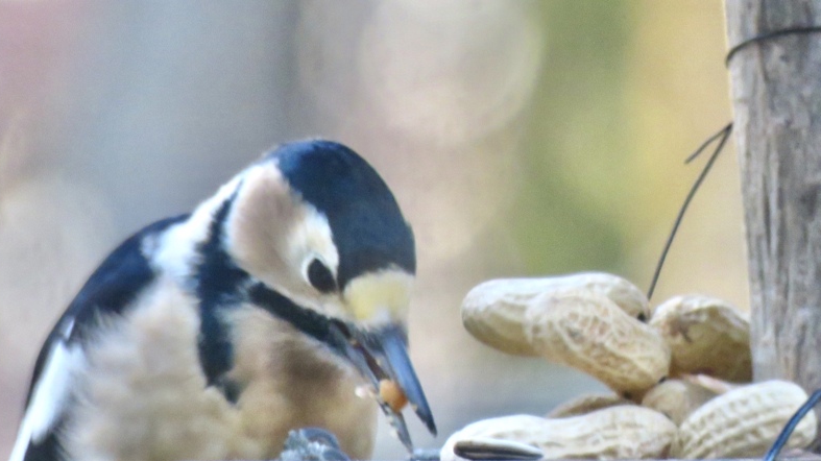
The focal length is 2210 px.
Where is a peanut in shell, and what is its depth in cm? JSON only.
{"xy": [574, 435], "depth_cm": 43.9}
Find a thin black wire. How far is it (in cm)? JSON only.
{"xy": [690, 195], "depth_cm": 51.1}
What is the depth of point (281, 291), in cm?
53.0
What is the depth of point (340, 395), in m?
0.54
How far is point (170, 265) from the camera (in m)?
0.56
